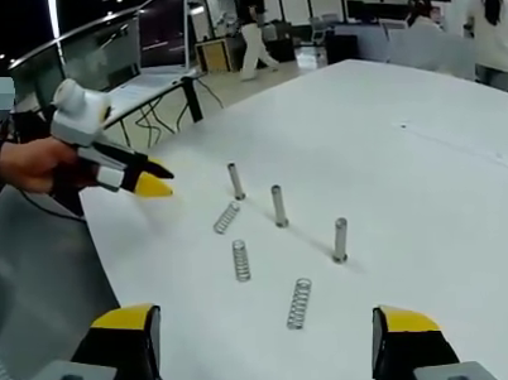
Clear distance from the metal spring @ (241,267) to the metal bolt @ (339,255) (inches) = 3.7
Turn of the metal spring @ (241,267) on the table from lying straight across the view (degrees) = 82
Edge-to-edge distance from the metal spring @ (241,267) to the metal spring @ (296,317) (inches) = 2.1
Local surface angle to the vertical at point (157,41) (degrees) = 12
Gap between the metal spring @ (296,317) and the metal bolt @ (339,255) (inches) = 1.5
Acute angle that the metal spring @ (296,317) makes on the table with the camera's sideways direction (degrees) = 72
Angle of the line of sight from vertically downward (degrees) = 55
